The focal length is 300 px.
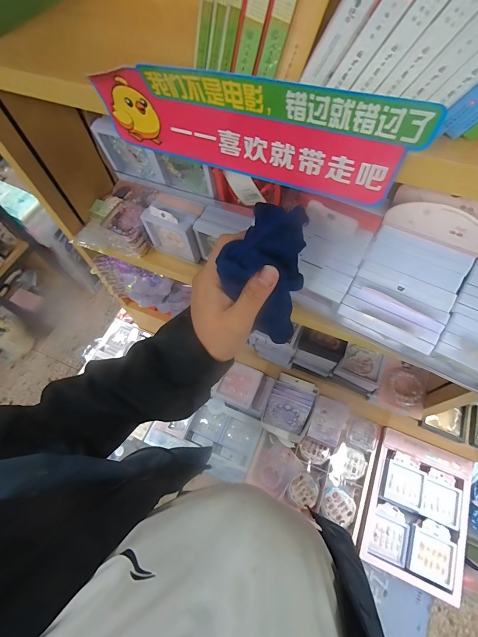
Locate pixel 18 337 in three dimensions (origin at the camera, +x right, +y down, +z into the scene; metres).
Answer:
(-1.198, 0.106, 1.644)

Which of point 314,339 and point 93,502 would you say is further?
point 314,339

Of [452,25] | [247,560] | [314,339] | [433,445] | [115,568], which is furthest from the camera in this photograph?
[433,445]

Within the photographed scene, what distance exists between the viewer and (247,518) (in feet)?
1.121

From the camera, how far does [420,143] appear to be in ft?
0.705

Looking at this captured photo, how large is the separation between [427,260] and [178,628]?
358 millimetres

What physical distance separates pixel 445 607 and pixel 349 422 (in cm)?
98.0

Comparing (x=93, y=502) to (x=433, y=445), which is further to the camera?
(x=433, y=445)

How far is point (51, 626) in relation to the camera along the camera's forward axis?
0.179 metres

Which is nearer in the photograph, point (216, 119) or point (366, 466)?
point (216, 119)

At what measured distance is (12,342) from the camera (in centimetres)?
163.8

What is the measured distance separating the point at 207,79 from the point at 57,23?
306 mm

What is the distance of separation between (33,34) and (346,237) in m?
0.452

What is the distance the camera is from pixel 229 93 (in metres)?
0.237

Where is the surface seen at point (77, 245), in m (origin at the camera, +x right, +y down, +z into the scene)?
(-0.338, -0.153, 0.633)

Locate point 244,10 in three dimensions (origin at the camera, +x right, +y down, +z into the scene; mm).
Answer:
(4, -224, 219)

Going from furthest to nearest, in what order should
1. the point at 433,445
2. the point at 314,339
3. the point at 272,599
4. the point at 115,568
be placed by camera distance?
the point at 433,445 → the point at 314,339 → the point at 272,599 → the point at 115,568

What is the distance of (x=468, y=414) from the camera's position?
669mm

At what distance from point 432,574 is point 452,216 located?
825 millimetres

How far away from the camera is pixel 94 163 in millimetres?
587

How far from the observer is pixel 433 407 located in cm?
59.6

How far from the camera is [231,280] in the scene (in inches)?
10.29

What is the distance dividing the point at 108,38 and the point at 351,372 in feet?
2.251
